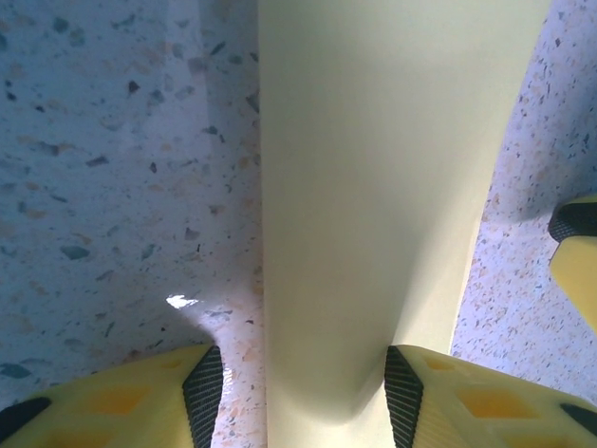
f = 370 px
Q1. How do the surface at [261, 308] and the surface at [523, 399] compare, which is closer to the camera?
A1. surface at [523, 399]

Q2. I'd like the distance from the camera to the surface at [469, 104]. In meters, please. Just the number.
A2. 0.102

Q3. What's the z-distance of the surface at [419, 88] from the camera in meters? Just the number.
A3. 0.090

Q4. If you measured from the camera, would the surface at [454, 384] or the surface at [278, 363] be closer?
A4. surface at [454, 384]

Q5. Kindly provide the distance between the surface at [419, 88] and the surface at [454, 384]. In meters, please. Just the number.
A5. 0.067

